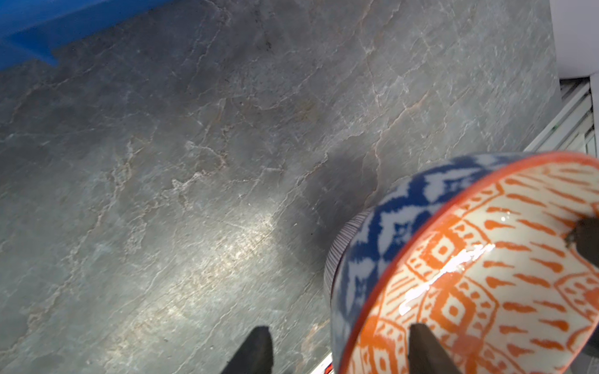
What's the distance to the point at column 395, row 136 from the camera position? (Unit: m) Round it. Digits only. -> 0.26
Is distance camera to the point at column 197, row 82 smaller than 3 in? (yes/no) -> No
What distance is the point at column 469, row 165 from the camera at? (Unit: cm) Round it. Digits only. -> 8
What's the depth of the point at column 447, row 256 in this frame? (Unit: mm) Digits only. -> 137
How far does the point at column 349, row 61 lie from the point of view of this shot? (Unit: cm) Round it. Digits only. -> 23
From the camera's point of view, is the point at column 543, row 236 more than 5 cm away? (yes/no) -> Yes
